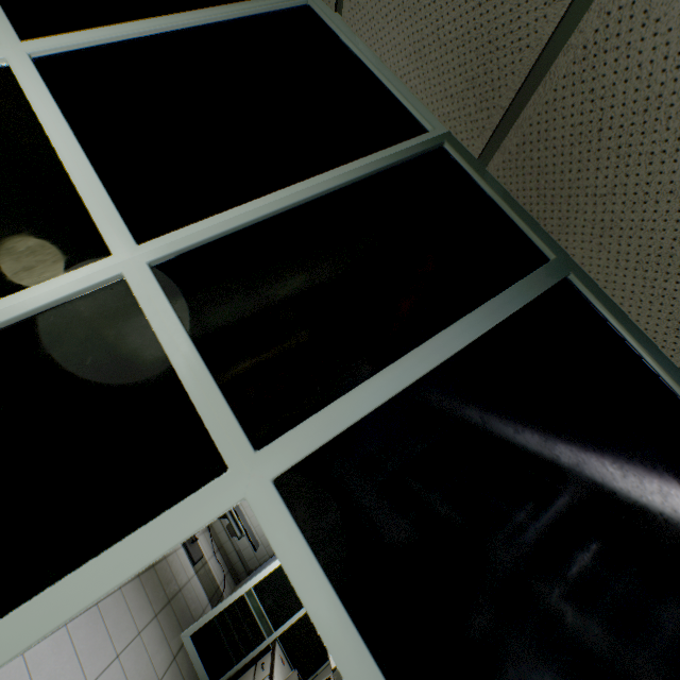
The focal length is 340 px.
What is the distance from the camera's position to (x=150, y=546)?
2.39 ft

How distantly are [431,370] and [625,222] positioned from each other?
2.41ft

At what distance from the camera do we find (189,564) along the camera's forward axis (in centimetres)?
579

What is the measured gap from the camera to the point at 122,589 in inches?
148

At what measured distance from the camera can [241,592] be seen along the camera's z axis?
4.58 meters

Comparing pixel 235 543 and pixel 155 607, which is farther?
pixel 235 543

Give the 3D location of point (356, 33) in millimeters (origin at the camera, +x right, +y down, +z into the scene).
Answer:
(73, -1367, 1517)

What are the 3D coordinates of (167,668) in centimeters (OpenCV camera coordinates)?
(-189, 360, 373)

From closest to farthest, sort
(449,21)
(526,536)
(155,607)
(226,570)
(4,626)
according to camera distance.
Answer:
1. (4,626)
2. (526,536)
3. (449,21)
4. (155,607)
5. (226,570)

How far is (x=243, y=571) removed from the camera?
7676 mm

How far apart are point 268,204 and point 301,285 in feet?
0.99

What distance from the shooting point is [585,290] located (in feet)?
3.84

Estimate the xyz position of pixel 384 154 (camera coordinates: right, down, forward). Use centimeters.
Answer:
(16, -69, 127)

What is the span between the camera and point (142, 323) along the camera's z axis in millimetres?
933

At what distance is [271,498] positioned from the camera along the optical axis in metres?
0.79

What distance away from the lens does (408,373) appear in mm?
959

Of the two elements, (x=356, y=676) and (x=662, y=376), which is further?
(x=662, y=376)

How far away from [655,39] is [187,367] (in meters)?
1.38

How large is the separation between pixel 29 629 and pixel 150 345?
0.61 m

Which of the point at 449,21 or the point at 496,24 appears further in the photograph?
the point at 449,21

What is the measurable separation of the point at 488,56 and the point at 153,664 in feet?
18.1

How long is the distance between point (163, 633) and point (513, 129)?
572 centimetres

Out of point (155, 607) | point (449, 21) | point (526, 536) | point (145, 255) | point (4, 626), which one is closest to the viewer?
point (4, 626)
